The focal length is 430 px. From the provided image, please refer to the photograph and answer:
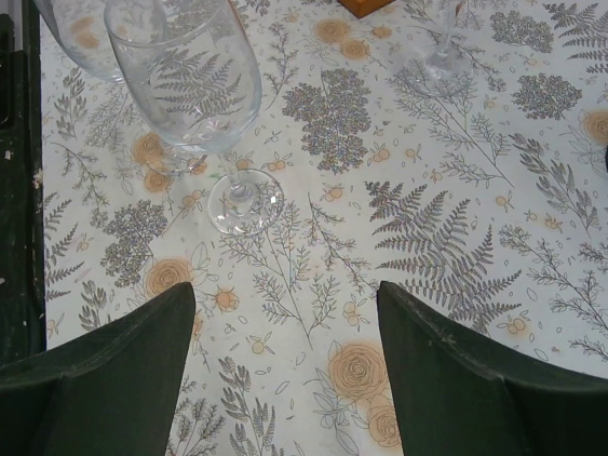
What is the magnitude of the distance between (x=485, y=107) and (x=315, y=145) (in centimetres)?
16.6

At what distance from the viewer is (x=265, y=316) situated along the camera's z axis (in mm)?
334

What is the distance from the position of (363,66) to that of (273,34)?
115mm

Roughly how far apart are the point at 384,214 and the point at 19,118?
41.3 cm

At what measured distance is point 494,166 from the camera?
381 mm

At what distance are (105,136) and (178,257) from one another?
17.1 centimetres

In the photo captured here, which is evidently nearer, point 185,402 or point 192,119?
point 192,119

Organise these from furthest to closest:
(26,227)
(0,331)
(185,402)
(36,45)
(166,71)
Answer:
(36,45) > (26,227) > (0,331) > (185,402) > (166,71)

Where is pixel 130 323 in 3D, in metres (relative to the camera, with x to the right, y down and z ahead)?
(-0.042, 0.023, 0.101)

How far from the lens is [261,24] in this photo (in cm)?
49.4

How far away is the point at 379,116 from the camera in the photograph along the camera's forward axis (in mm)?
417

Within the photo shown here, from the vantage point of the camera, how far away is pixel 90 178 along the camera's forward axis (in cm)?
41.0

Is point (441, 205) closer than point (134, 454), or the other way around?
point (134, 454)

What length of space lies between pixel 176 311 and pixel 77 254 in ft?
0.97

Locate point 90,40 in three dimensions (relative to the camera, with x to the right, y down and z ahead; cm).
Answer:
(-14.4, -12.6, 28.1)

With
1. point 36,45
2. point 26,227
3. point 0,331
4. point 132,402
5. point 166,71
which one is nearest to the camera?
point 132,402

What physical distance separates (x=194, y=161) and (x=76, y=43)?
5.91 inches

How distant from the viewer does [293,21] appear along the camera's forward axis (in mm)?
492

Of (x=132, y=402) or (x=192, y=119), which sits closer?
(x=132, y=402)

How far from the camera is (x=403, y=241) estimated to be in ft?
1.16

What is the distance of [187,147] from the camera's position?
0.26 m

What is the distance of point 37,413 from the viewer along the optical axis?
5.6cm

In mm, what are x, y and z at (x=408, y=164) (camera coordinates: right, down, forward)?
(95, -57, 389)
